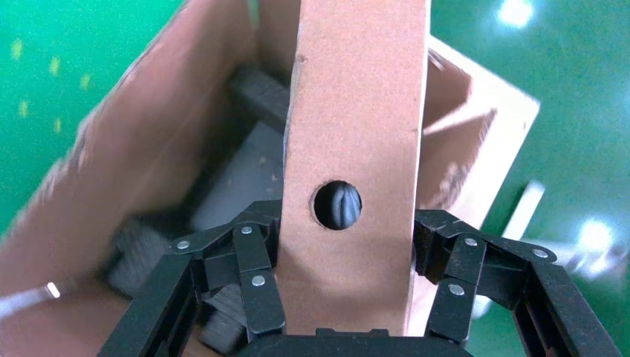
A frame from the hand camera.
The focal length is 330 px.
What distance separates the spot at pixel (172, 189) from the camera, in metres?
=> 0.450 m
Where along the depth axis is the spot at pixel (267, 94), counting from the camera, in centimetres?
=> 42.3 cm
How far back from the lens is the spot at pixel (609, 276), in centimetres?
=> 52.4 cm
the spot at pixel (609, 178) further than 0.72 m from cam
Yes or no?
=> No
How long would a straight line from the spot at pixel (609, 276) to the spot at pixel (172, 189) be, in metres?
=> 0.697 m
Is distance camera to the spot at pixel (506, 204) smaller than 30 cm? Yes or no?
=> No
